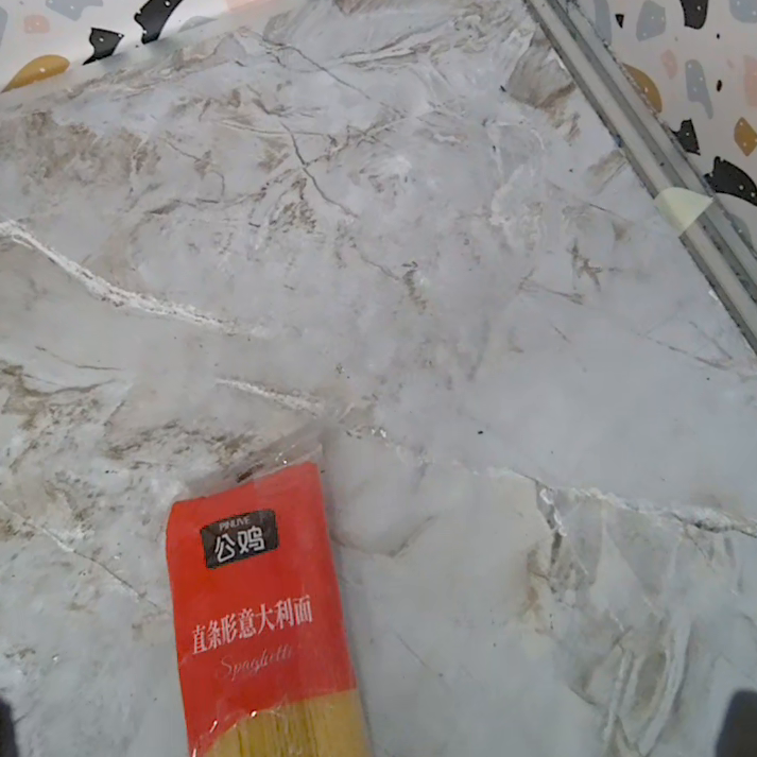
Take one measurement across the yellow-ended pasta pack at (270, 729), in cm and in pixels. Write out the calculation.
True size ≈ 8.1 cm
Edges: (189, 745), (362, 713)
Size in the image = √((362 - 189)² + (745 - 713)²) = 176 px
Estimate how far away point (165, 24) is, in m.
0.60
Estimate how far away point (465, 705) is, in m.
0.34
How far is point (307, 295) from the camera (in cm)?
45.5
